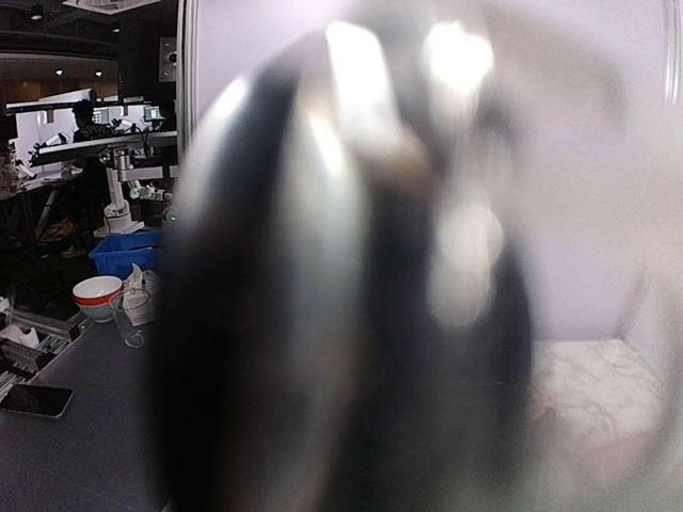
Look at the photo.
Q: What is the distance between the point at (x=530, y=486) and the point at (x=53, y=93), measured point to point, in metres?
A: Close to 5.60 m.
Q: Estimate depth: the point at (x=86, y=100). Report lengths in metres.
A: I'd estimate 2.88 m.
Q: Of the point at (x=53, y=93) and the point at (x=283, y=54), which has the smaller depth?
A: The point at (x=283, y=54) is the nearer one.
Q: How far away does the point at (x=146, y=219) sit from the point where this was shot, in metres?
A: I'd say 1.20 m.
